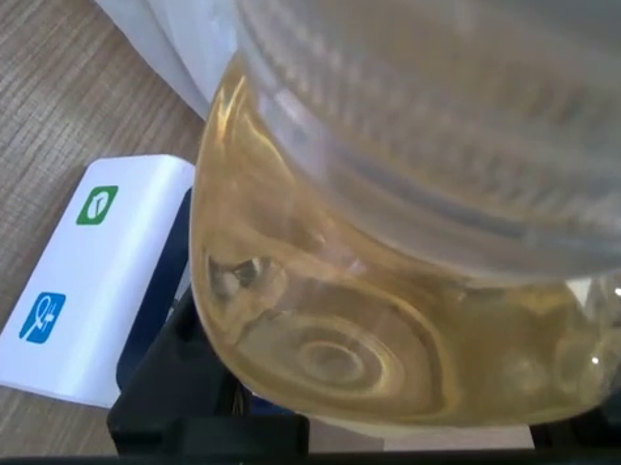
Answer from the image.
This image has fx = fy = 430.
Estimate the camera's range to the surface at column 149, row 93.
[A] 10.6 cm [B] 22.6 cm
[B]

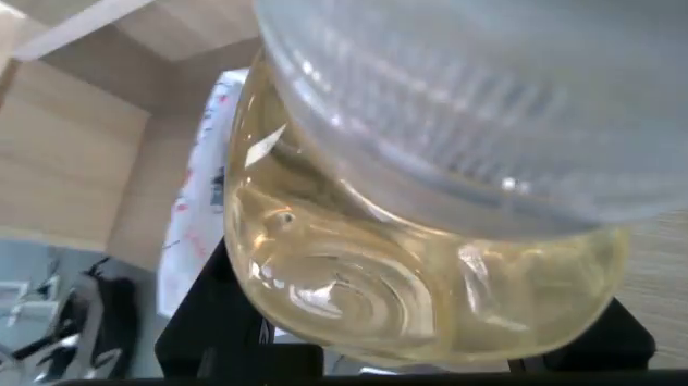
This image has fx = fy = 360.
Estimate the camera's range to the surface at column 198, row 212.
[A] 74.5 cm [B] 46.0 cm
[B]

